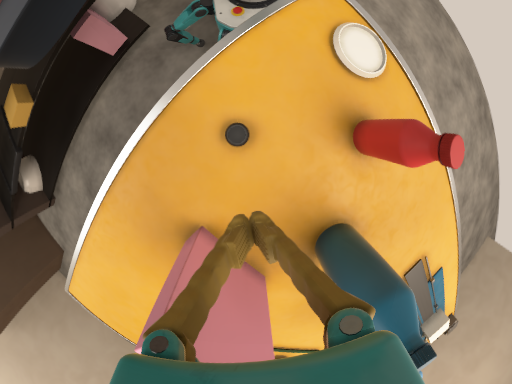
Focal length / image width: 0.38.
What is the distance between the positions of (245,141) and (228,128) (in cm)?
2.9

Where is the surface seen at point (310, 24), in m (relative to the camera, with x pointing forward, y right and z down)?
(0.221, 0.088, -0.270)

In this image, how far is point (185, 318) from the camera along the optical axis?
75mm

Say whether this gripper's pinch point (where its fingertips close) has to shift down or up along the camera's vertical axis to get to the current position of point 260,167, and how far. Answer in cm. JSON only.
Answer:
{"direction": "up", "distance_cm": 6.9}

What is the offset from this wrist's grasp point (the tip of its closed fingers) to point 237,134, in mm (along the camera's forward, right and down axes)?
(84, -21, -111)

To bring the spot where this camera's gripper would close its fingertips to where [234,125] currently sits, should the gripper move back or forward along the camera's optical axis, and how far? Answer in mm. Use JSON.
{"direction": "forward", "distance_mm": 76}

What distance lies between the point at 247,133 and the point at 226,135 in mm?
29

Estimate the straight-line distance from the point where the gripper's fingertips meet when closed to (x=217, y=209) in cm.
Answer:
14.7

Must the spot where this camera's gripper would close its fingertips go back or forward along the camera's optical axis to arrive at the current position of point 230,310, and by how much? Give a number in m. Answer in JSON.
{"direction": "forward", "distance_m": 0.037}

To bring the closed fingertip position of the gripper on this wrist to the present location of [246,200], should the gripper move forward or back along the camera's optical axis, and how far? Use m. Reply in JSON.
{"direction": "forward", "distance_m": 0.132}

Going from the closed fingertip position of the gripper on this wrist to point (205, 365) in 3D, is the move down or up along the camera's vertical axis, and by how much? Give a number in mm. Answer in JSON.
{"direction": "down", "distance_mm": 21}

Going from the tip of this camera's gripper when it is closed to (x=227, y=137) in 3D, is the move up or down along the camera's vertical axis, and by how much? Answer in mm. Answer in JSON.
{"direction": "up", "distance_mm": 107}

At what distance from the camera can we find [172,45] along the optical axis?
81.0 cm

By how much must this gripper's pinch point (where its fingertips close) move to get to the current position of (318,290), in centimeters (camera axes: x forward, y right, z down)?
(-9.5, 3.3, 1.3)

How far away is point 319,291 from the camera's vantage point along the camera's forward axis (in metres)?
0.078

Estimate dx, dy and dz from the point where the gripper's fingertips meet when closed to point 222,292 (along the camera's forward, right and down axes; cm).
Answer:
(5.4, -4.0, 9.9)

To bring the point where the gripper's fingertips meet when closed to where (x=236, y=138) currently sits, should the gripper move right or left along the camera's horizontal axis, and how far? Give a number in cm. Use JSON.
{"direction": "left", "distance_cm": 2.3}

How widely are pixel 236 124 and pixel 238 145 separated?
2.9 centimetres

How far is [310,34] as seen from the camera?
228 millimetres

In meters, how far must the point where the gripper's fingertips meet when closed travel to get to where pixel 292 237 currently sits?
0.177
